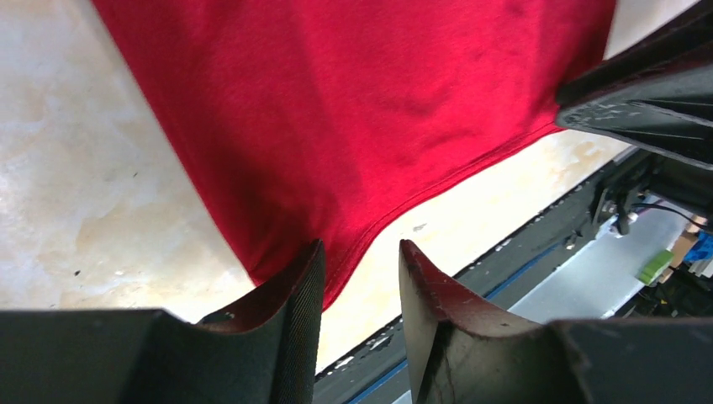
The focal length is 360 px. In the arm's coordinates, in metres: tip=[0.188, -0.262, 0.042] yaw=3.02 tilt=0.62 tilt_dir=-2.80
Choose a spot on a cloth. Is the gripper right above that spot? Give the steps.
Cloth: pixel (335, 104)
Going straight down, the gripper lands at: (330, 215)
Gap right in the picture ≈ 0.006 m
Gap up in the picture ≈ 0.052 m
Picture right, in the arm's axes = (cos(yaw), sin(yaw)) = (cos(3.02), sin(3.02)) = (-0.993, 0.121)
Picture up, in the arm's axes = (-sin(yaw), cos(yaw)) = (-0.121, -0.993)
Move = gap right × picture right + gap up × picture up = 0.006 × (-0.993, 0.121) + 0.052 × (-0.121, -0.993) = (-0.012, -0.051) m
Target = tip + move = (0.188, -0.262) + (-0.012, -0.051) = (0.176, -0.313) m
Length of the move = √((-0.012)² + (-0.051)²) = 0.052 m
Lined up (within 0.02 m)? 0.052 ≥ 0.02, so no
